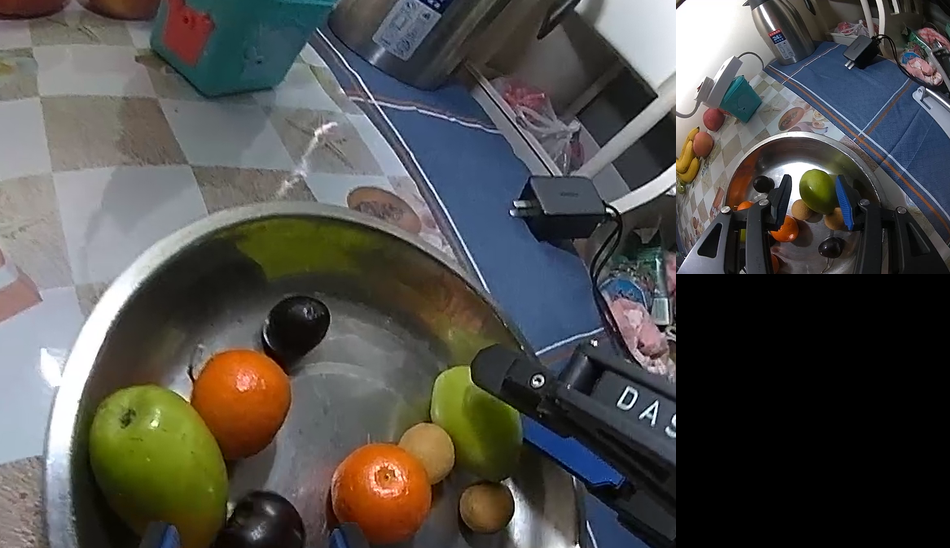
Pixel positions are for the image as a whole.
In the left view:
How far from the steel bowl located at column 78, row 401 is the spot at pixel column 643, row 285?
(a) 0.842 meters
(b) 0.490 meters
b
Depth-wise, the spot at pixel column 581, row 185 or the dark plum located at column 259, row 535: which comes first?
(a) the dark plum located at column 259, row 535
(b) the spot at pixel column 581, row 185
a
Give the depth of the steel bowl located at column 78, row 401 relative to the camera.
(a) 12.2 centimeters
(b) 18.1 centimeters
a
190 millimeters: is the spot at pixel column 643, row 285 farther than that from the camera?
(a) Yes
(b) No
a
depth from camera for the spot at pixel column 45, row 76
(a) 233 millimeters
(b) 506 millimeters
a
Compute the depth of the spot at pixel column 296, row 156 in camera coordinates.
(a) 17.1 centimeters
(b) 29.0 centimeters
b
